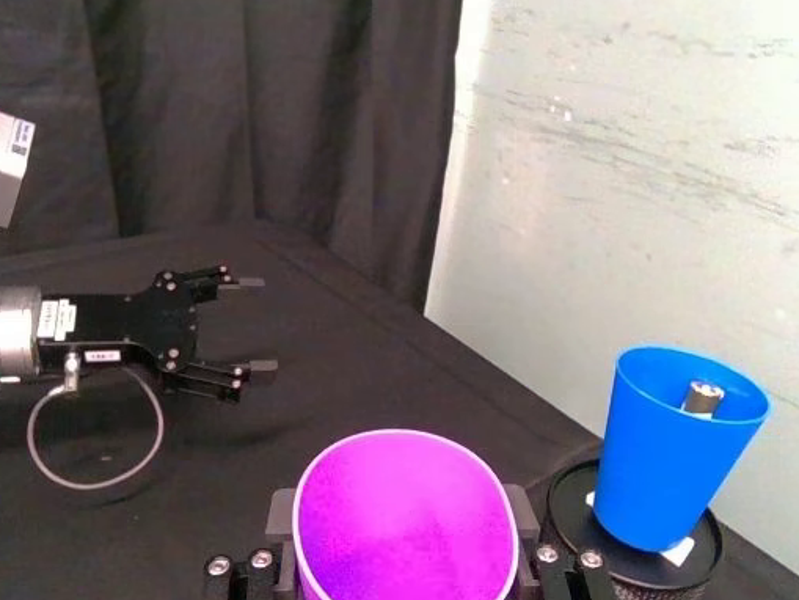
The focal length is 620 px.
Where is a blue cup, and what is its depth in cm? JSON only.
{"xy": [669, 457], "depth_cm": 25.8}
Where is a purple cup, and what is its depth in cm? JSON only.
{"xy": [407, 545], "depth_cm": 17.0}
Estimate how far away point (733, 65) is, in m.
0.629
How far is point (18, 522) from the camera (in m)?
0.403
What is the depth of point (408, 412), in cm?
53.7
